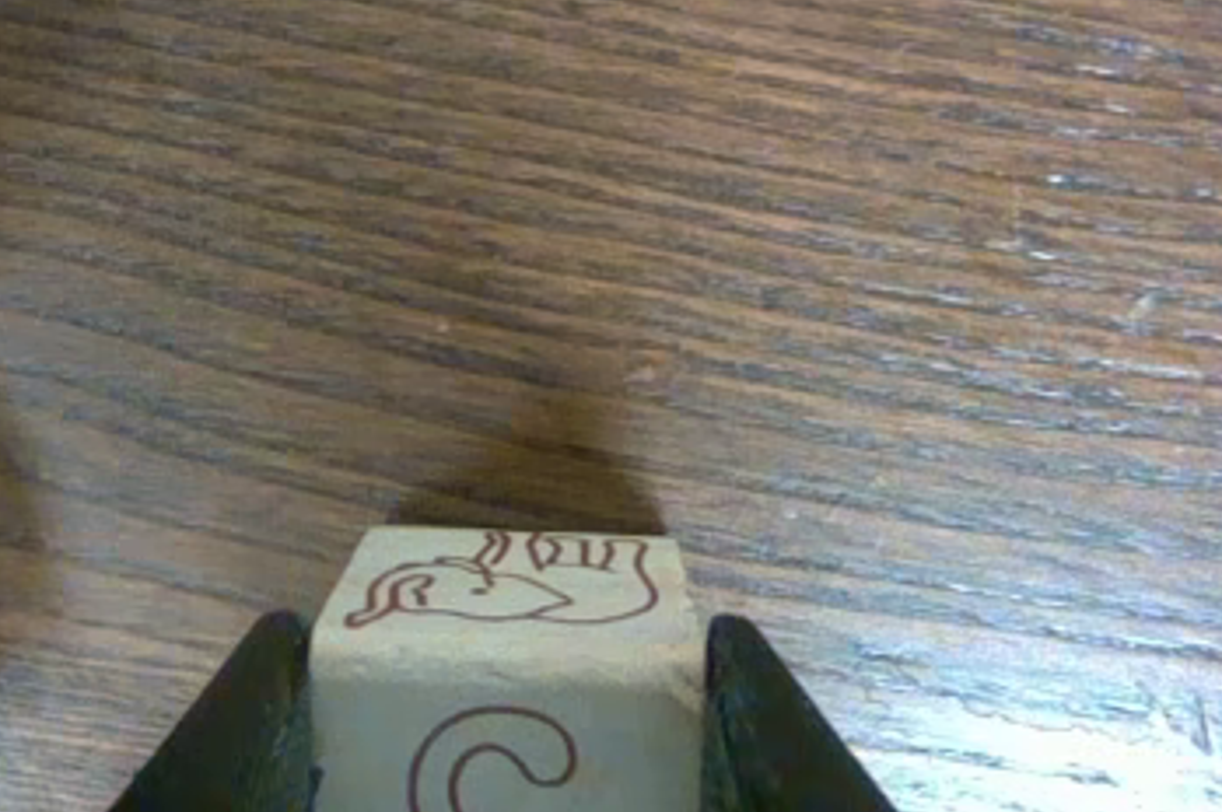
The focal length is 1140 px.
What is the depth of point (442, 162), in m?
0.115
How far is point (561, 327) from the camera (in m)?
0.116
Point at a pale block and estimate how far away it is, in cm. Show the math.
Position in the image: (505, 649)
Edge pixels: (316, 712), (698, 712)
Apparent size = 698 - 316 = 382 px
True size ≈ 2.8 cm
Depth = focal length * true size / apparent size = 1140 * 2.8 / 382 = 8.4 cm
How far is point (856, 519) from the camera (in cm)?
11.6
